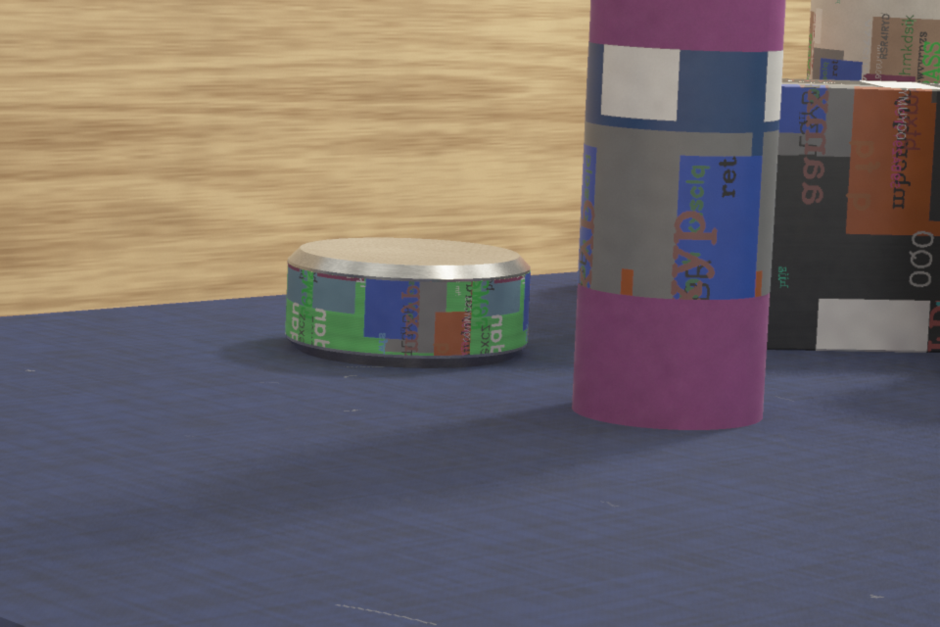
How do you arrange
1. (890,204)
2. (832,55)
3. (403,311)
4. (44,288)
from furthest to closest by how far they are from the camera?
(44,288)
(832,55)
(890,204)
(403,311)

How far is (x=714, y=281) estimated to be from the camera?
842 mm

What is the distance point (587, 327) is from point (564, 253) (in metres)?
0.808

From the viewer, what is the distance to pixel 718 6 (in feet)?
2.721

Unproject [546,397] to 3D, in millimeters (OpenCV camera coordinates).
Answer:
(25, 27, 895)

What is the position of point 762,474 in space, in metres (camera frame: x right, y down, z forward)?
(0.082, 0.045, 0.784)

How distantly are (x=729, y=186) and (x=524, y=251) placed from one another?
806 millimetres

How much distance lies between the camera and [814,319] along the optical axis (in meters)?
1.013

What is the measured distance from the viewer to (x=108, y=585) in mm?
627

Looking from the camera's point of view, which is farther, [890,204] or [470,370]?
[890,204]

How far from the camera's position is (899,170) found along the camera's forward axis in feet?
3.313

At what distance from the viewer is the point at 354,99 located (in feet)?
5.059

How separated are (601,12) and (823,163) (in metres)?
0.185

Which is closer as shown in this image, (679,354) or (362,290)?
(679,354)

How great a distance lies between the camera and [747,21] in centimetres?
83.4

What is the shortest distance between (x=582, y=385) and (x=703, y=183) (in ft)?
0.249

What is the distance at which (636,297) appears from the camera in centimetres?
84.4
